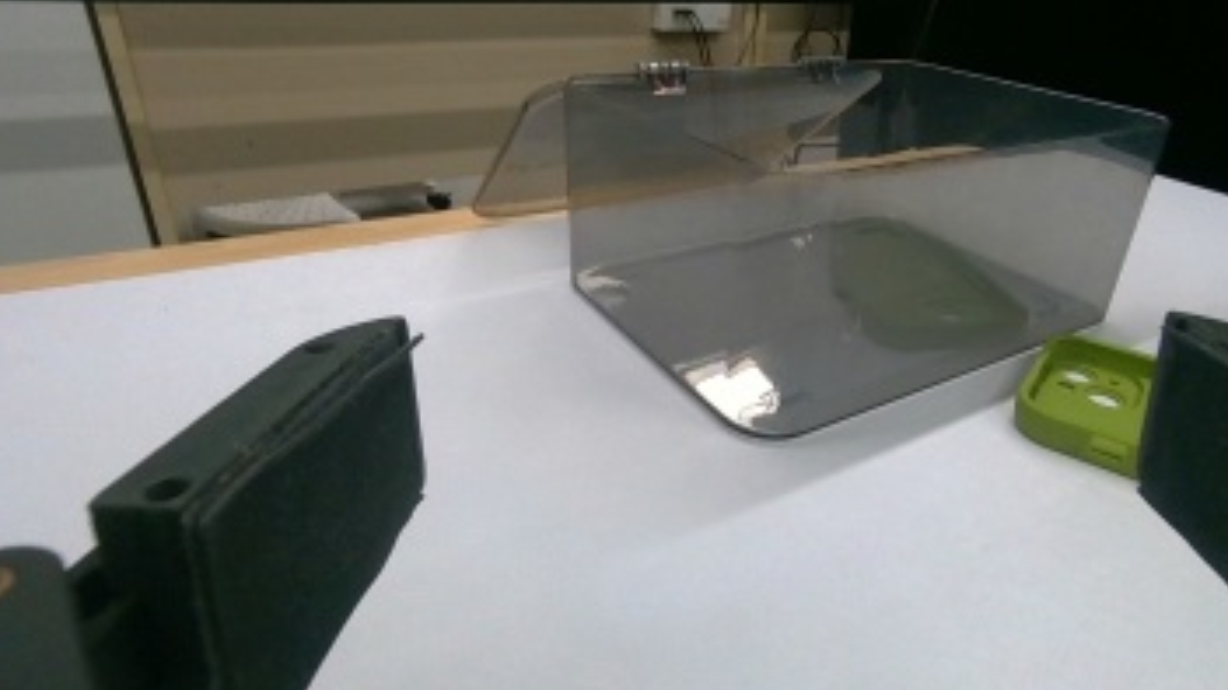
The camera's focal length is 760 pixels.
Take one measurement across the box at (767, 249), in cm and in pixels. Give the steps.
Real span ~ 25.7 cm
Opposite edges: (570, 258), (1133, 235)
Span in the image = sqrt((1133 - 570)**2 + (258 - 235)**2) = 563 px
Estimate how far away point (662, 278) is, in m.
0.286
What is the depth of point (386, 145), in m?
1.390
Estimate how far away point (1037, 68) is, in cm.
151.2
